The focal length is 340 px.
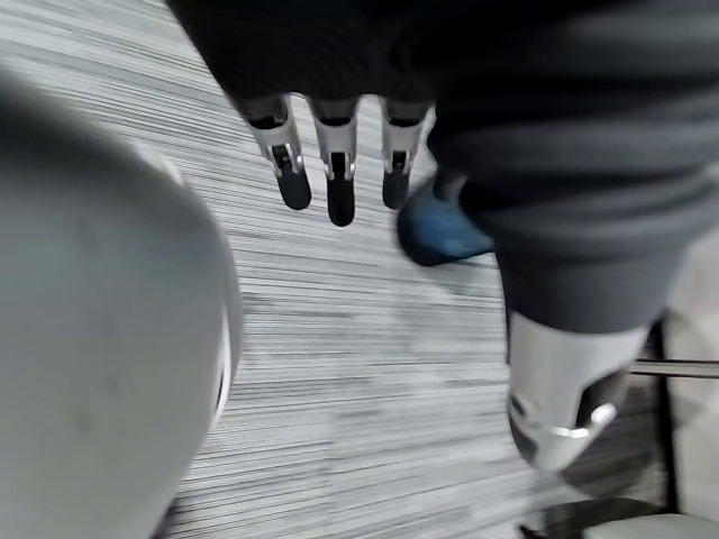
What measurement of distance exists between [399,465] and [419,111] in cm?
71.1

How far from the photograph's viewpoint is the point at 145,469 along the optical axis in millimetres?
127

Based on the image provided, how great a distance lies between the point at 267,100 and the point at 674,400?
4.477ft

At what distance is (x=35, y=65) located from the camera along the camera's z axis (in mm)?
495

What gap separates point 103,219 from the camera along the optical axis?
0.144m

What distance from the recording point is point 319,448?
0.601m

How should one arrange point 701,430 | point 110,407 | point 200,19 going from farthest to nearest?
point 701,430, point 110,407, point 200,19

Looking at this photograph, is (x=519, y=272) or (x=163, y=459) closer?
(x=519, y=272)

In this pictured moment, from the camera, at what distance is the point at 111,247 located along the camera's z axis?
13.6cm

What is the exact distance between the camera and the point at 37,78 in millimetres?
494

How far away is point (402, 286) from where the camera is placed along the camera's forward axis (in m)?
0.746

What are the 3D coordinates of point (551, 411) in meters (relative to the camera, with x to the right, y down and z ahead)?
(0.048, 0.035, 0.090)

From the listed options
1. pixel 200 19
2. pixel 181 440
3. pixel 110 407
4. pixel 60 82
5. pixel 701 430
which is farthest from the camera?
pixel 701 430

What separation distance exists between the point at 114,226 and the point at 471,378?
781mm

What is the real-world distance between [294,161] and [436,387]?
2.245ft

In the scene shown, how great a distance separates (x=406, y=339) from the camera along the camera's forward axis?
0.727 meters

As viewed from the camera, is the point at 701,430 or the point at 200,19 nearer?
the point at 200,19

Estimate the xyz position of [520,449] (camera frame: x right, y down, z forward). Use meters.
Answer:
(0.061, 0.069, 0.137)

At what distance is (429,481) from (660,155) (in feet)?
2.587

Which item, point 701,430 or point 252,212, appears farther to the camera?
point 701,430

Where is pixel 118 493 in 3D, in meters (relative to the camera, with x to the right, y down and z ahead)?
(-0.086, 0.074, 0.115)

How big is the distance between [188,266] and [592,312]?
174mm

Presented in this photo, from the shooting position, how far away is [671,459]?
3.279 ft
